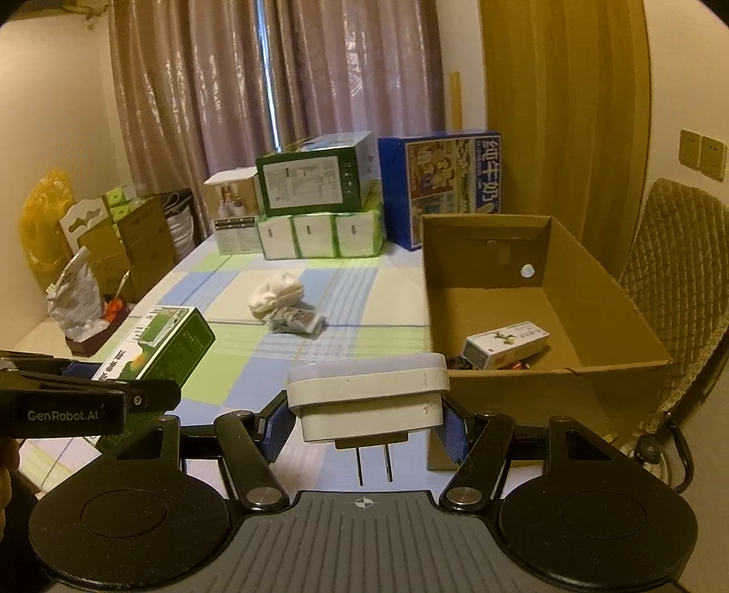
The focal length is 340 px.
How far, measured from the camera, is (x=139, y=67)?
1.229m

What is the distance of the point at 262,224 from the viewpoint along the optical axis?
2.165 ft

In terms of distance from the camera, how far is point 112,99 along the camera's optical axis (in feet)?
4.311

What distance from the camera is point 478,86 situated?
2.240 feet

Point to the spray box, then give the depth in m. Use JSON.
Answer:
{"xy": [158, 346], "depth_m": 0.185}

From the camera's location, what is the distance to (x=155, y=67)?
1.239m

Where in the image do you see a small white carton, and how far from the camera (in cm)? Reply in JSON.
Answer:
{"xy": [505, 348], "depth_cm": 34.9}

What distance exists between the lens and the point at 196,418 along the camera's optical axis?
371 millimetres

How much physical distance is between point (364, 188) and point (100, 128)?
1.932m

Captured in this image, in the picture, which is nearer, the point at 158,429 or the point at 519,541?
the point at 519,541

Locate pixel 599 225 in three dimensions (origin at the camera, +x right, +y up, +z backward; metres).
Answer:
(0.669, 0.254, -0.776)

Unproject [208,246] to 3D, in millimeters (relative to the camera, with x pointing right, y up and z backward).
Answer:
(-407, 183, -825)

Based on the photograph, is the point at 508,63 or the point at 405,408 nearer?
the point at 405,408

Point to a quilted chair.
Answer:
[674,256]

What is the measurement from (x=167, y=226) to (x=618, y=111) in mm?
1819

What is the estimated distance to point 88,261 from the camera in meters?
1.051

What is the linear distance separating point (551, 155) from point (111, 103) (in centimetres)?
226.0

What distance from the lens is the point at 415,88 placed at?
129.1 centimetres

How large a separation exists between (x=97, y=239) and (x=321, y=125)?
1.122 m

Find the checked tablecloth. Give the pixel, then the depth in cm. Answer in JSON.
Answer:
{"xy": [345, 292], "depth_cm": 57.5}

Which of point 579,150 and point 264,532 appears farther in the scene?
point 579,150
